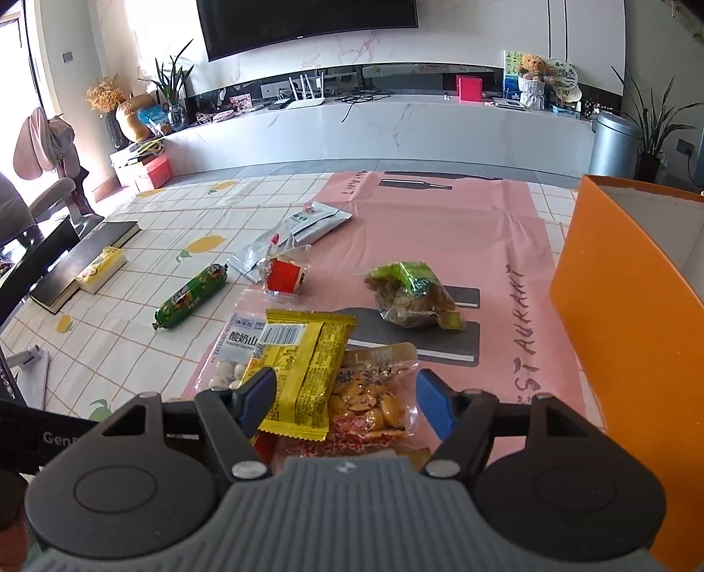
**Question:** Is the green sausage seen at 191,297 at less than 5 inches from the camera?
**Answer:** Nope

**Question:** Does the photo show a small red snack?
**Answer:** Yep

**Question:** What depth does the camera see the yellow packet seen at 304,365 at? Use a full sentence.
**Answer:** The z-distance from the camera to the yellow packet seen at 304,365 is 7.5 inches.

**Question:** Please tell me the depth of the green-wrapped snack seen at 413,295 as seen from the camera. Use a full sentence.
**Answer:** Relative to the camera, the green-wrapped snack seen at 413,295 sits at a depth of 8.9 inches.

